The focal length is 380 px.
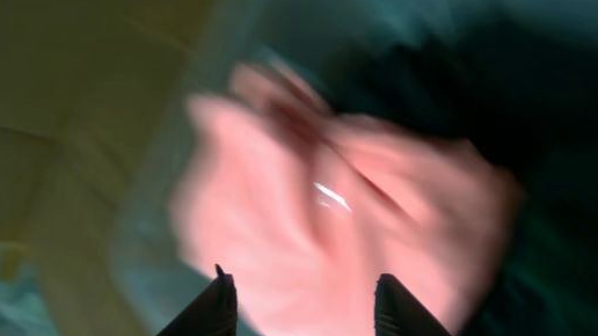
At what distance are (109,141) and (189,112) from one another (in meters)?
0.188

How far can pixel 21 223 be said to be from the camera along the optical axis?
2.347 feet

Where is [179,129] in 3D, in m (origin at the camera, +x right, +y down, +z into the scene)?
(-0.152, -0.049, 0.479)

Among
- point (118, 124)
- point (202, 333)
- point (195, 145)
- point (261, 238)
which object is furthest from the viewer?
point (118, 124)

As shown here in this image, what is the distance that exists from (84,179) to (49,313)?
209mm

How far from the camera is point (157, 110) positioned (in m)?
0.517

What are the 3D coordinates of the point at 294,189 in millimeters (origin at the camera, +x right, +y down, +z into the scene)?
(-2, 11, 191)

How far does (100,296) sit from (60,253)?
0.485 ft

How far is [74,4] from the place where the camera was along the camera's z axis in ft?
1.992

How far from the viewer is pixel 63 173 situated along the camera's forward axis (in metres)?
0.652

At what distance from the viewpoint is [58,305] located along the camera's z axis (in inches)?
22.19

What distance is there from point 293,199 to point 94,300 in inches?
17.68

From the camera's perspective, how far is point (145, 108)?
1.763 feet

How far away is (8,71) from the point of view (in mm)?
593

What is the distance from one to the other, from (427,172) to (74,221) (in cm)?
59.2

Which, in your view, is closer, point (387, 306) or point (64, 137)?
point (387, 306)

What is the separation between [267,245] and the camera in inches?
7.83

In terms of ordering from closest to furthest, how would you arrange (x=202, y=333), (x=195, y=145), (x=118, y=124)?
(x=202, y=333), (x=195, y=145), (x=118, y=124)

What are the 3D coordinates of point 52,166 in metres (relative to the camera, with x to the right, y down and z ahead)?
(-0.447, -0.003, 0.686)

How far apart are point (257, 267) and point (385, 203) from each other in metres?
0.077

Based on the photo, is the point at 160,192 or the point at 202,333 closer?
the point at 202,333

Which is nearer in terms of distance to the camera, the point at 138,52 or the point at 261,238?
the point at 261,238

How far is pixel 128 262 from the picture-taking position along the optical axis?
0.480m
